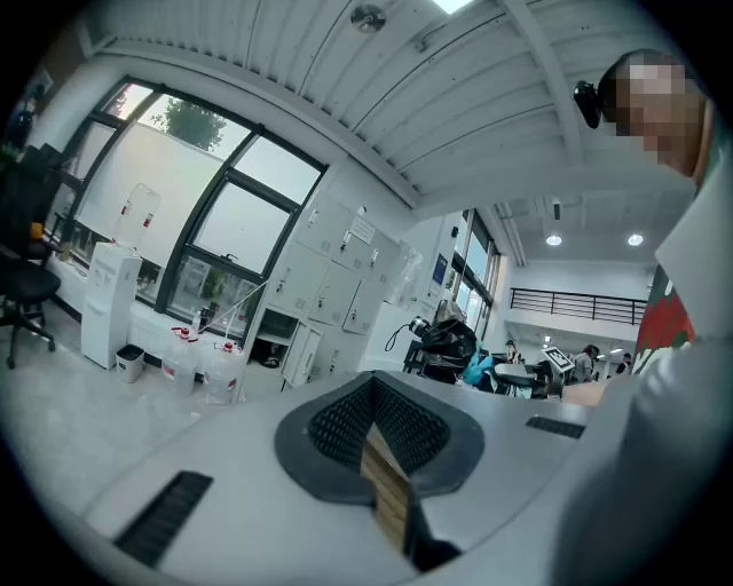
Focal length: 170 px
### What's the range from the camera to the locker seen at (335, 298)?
About 4.3 ft.

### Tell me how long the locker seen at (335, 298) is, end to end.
1.5 ft end to end.

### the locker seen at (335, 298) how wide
My estimate is 0.9 ft.

